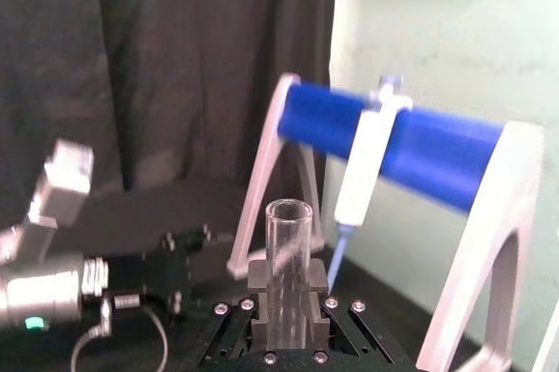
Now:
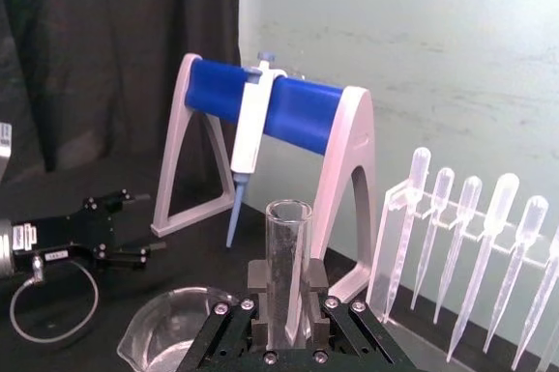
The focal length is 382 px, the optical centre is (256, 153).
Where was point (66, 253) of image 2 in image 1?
[137, 300]
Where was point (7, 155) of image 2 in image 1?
[85, 188]
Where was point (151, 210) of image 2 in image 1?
[230, 248]
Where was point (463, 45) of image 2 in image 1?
out of view
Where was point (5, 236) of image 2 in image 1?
[75, 275]
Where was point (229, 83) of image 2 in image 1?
[337, 111]
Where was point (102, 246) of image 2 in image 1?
[178, 296]
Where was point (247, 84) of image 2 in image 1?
[364, 112]
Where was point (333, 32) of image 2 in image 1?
[443, 57]
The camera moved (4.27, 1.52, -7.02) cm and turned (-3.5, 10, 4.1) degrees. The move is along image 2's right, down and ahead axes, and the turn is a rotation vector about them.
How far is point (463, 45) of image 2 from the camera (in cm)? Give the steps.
Same point in image 1: out of view, so can't triangulate
Depth ≈ 64.2 cm
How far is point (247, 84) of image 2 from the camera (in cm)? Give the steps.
Same point in image 1: (364, 112)
Lens distortion: small
Without the rotation = (364, 112) rotated by (3.5, -10, -4.1) degrees = (291, 85)
Disparity in x = 291 - 247 = 44 px
Pixels from centre = 291 - 256 = 35 px
Depth = (focal length * move right - pixels from centre * move ahead) / disparity = (382 * 4.27 - 35 * (-7.02)) / 44 = (1631.14 - (-245.7)) / 44 = 1876.84 / 44 = 42.7 cm
